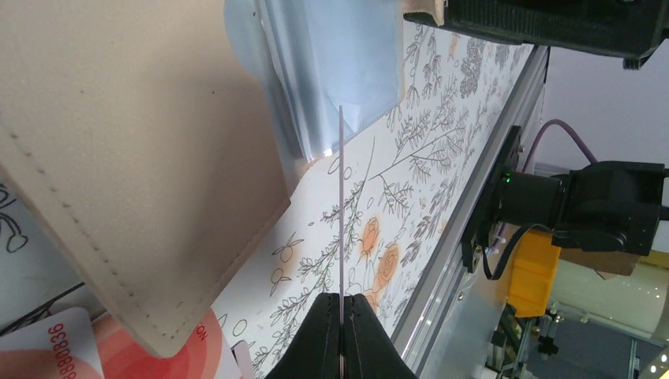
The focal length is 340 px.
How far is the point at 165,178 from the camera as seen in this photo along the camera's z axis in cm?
6.6

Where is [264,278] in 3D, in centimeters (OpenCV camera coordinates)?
(-2.7, 3.4, 12.9)

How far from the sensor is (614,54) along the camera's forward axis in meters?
0.132

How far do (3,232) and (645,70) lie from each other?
711mm

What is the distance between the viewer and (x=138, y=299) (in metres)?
0.063

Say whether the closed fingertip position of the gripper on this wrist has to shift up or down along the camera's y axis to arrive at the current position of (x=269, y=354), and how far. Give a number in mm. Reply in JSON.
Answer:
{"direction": "down", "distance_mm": 35}

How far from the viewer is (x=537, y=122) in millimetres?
610

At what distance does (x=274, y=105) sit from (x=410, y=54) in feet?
0.350

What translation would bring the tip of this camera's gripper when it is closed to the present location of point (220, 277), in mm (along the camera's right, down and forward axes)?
(-30, -13, -12)

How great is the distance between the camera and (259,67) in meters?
0.096

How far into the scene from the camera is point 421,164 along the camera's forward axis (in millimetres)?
230

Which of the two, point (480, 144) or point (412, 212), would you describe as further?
point (480, 144)

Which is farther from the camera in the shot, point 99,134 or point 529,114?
point 529,114

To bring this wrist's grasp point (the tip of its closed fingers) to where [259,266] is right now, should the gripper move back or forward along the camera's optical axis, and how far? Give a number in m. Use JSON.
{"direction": "forward", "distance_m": 0.030}

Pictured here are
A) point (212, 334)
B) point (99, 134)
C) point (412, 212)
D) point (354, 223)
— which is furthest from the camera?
point (412, 212)

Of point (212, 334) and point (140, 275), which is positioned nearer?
point (140, 275)

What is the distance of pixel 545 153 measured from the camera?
0.687 meters

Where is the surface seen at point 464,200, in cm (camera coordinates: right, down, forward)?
(12.7, 1.2, 33.8)

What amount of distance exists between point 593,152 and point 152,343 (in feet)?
2.557

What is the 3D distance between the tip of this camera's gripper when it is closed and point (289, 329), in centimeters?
6.4

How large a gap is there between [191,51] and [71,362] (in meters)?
0.077

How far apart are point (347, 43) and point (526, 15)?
7.0 cm

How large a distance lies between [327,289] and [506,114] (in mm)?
360

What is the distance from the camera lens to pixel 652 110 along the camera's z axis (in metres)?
0.536

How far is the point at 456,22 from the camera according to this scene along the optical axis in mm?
129

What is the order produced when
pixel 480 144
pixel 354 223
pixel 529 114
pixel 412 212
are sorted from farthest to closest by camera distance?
pixel 529 114, pixel 480 144, pixel 412 212, pixel 354 223

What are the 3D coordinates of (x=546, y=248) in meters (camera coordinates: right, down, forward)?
(0.454, 0.129, 0.731)
